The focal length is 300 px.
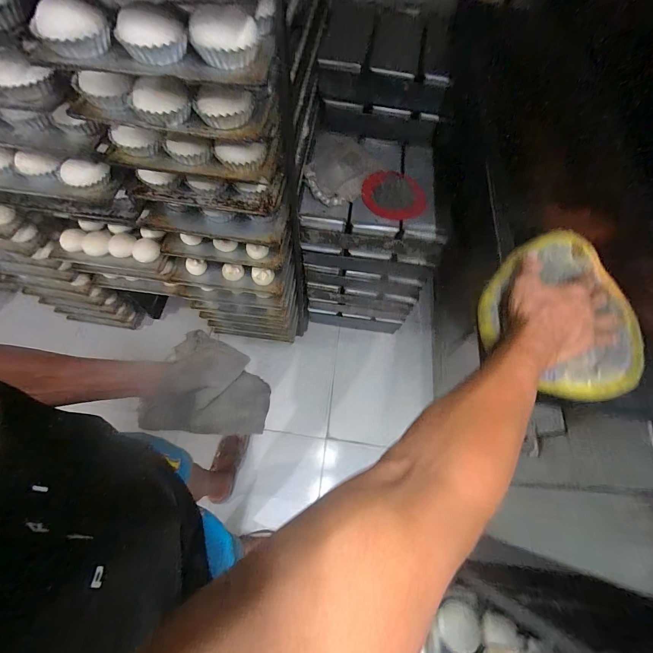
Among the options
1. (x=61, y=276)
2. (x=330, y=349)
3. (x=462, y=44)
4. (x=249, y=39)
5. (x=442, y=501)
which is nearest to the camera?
(x=442, y=501)

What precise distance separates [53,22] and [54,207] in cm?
42.3

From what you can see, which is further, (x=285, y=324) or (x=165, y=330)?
(x=165, y=330)

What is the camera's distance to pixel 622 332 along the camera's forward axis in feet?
1.176

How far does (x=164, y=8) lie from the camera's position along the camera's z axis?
0.399 metres

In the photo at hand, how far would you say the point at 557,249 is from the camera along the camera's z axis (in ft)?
1.335

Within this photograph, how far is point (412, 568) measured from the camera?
0.141m

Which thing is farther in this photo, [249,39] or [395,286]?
[395,286]

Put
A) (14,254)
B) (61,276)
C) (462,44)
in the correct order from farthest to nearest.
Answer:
(61,276) → (14,254) → (462,44)

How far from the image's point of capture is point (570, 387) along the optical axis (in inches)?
13.50

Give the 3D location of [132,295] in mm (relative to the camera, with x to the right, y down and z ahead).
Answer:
(-861, -137, 1337)

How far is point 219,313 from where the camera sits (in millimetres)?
1014

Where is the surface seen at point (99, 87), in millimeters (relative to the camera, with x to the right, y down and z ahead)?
(-355, -374, 471)

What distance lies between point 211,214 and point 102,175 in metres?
0.216

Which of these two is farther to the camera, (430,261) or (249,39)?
(430,261)

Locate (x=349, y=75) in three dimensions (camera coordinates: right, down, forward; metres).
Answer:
(0.065, -0.696, 0.837)

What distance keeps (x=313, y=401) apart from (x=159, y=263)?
2.759 ft

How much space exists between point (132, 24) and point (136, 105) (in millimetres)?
95

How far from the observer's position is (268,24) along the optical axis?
464mm

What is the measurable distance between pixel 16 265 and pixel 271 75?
100.5 centimetres

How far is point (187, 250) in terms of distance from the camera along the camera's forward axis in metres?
0.800

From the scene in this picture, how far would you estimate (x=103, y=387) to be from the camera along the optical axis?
42.5 centimetres

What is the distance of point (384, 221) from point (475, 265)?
0.988ft
